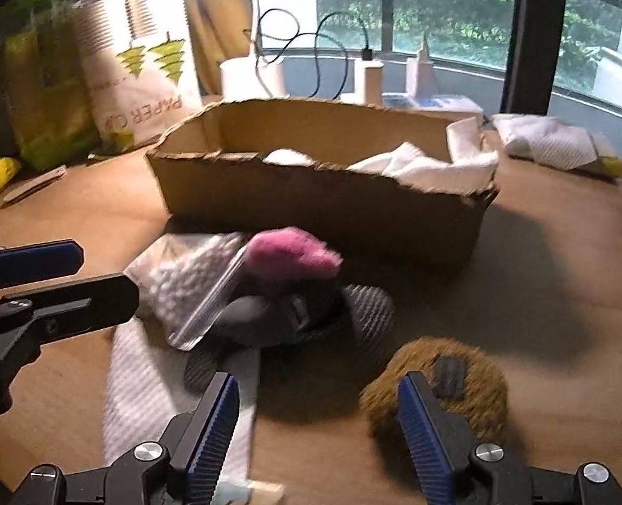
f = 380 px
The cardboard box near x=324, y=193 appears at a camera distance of 24.6 centimeters.
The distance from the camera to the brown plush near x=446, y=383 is 16.0 centimeters.
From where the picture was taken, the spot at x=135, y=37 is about 38.1 centimeters away.
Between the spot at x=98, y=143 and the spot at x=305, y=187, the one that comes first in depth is the spot at x=305, y=187.
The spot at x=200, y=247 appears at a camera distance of 22.3 centimeters.
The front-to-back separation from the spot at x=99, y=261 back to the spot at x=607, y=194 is 5.3 centimeters.
